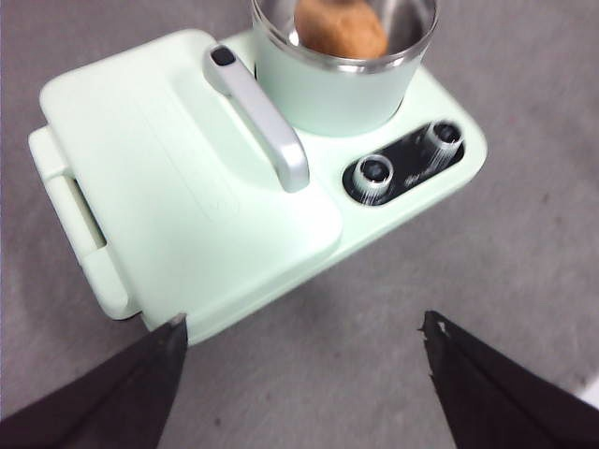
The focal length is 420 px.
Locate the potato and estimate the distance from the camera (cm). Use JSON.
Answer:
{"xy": [339, 29], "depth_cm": 35.6}

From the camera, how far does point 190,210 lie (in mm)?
324

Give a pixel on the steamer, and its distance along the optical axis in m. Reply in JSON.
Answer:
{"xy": [327, 93], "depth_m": 0.351}

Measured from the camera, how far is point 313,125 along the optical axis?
39.3 cm

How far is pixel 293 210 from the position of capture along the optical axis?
329 millimetres

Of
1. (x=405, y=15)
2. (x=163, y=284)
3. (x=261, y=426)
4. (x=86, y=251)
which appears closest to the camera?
(x=163, y=284)

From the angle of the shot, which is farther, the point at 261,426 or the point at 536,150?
the point at 536,150

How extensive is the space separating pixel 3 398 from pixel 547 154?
0.585 m

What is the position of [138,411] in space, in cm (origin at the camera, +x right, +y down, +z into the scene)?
(-3.7, 4.1, 9.4)

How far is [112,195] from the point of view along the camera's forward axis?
0.325m

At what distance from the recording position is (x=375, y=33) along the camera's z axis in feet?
1.188

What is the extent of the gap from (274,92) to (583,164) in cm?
36.7

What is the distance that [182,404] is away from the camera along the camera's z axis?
0.346 meters

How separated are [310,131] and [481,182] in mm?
204

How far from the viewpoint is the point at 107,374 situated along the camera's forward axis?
89mm

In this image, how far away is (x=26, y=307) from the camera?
368 millimetres

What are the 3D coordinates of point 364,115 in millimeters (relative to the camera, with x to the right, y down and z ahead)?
(52, -98, 382)

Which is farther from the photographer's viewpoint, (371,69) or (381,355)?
(381,355)

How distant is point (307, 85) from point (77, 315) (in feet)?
0.912
